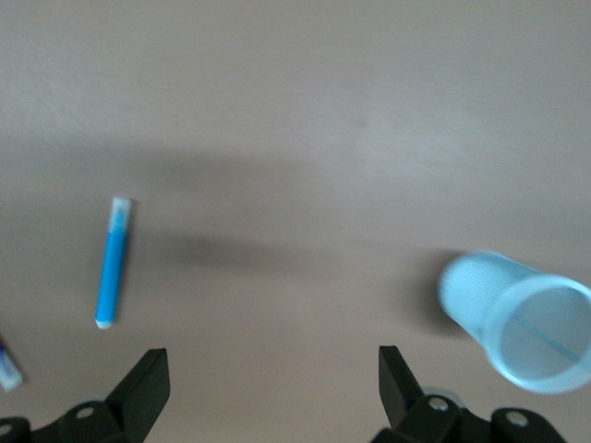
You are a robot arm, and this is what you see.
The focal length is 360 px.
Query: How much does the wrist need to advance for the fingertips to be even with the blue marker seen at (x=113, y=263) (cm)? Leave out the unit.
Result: 17.9
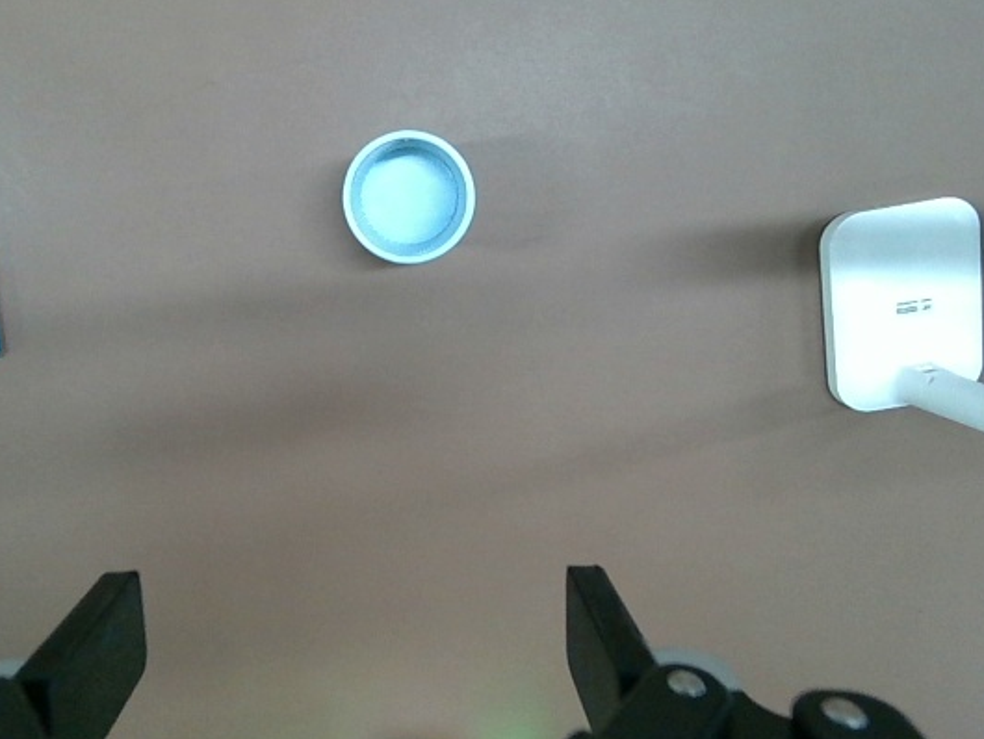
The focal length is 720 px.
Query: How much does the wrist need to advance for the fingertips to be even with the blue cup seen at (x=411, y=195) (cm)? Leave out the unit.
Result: 41.3
